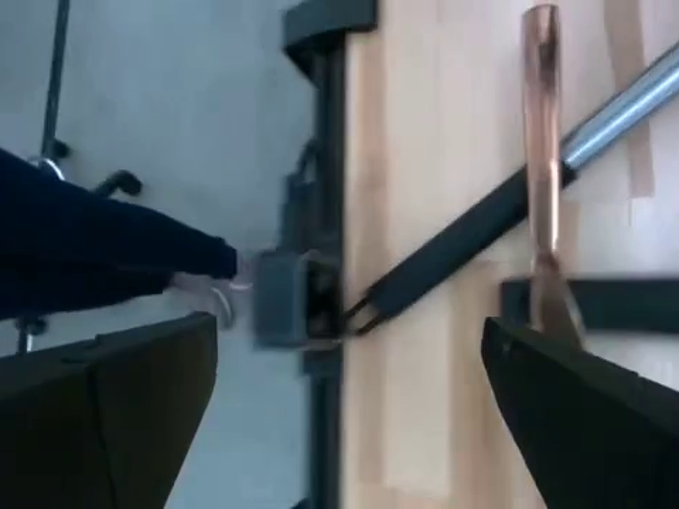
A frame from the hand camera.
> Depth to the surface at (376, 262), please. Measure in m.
0.25 m
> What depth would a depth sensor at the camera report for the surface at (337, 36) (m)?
0.27 m
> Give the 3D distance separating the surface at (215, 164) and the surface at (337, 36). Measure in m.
1.14 m
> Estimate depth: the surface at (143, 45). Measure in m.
1.54 m
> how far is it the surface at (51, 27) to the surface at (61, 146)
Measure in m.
0.57 m
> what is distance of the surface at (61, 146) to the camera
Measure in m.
1.58 m
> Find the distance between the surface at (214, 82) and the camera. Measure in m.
1.39 m
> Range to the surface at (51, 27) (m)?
1.75 m
